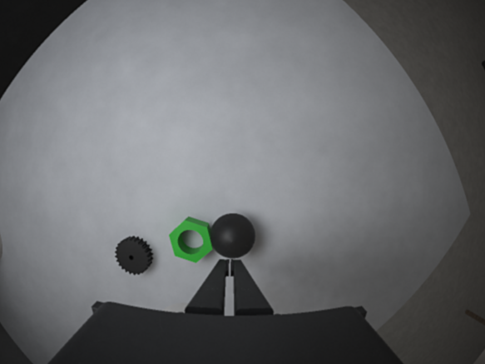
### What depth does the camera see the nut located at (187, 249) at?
8.4 inches

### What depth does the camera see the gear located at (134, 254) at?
8.2 inches

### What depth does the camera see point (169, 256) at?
8.8 inches

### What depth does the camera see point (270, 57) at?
8.8 inches

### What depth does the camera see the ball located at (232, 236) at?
7.3 inches

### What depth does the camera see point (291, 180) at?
9.0 inches

